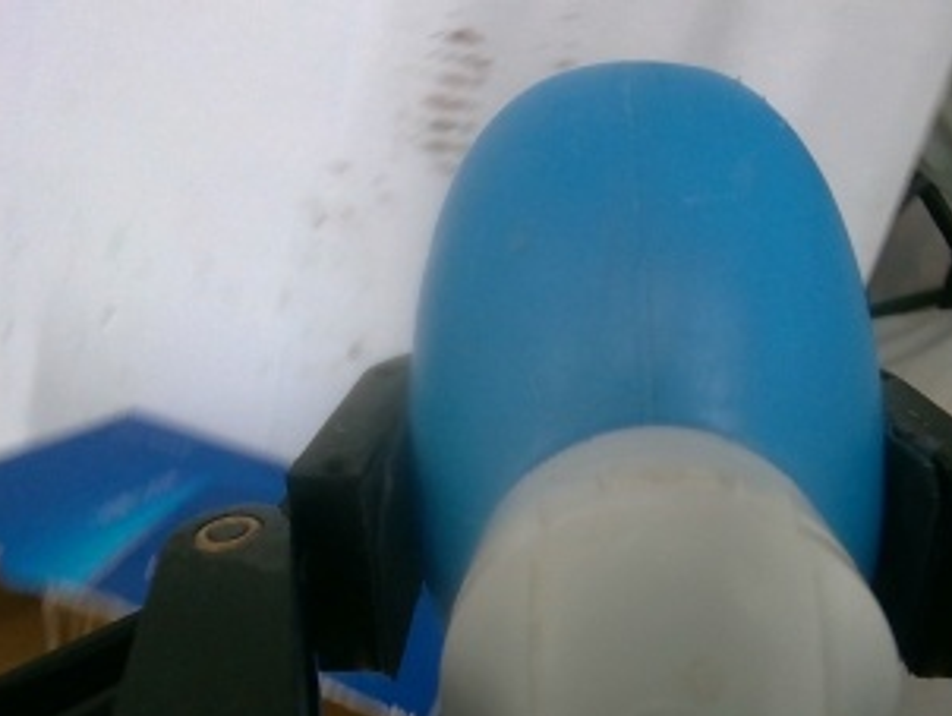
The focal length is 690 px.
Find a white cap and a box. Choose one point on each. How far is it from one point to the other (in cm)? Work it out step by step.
White cap: at (666, 632), depth ≈ 5.6 cm
Box: at (26, 540), depth ≈ 28.6 cm
Offset across the image ≈ 23.8 cm
Depth offset = 28.6 - 5.6 = 23.0 cm
Distance = √(offset across the image² + depth offset²) = √(23.8² + 23.0²) = 33.1 cm
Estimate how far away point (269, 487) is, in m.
0.385
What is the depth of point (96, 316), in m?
0.411
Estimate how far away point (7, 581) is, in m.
0.361
